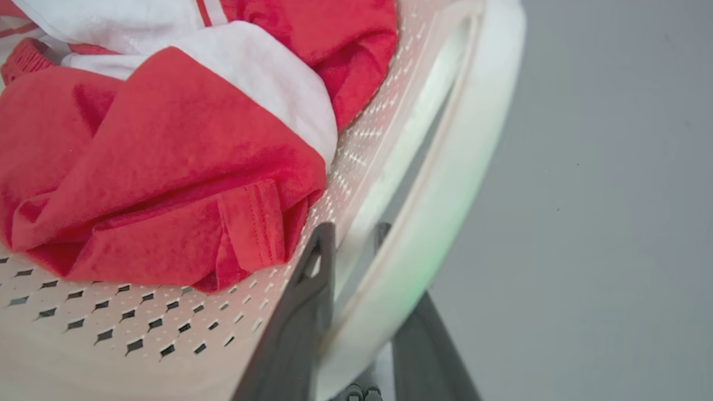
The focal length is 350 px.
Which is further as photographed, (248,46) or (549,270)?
(549,270)

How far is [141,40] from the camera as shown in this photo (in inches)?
7.61

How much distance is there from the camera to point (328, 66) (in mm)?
199

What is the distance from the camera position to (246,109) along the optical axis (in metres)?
0.166

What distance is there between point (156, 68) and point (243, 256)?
9.4 centimetres

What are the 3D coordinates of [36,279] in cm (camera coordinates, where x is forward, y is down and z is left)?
(15.6, 3.7, 15.1)

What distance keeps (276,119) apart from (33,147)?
11.6 centimetres

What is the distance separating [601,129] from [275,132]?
0.269 metres

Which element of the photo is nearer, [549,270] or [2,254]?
[2,254]

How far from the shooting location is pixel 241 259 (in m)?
0.166

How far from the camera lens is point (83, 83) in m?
0.167

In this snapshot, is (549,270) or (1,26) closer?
(1,26)

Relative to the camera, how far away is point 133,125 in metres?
0.151

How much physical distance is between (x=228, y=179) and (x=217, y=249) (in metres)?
0.034

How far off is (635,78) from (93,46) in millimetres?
391

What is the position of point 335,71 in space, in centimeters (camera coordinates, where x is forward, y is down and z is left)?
(19.9, -7.3, 1.2)

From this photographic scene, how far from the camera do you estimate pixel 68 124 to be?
162 mm

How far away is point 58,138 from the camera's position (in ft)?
0.528

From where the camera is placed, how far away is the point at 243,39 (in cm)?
17.8

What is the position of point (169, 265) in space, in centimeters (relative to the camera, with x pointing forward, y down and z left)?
(16.2, 3.1, 8.8)
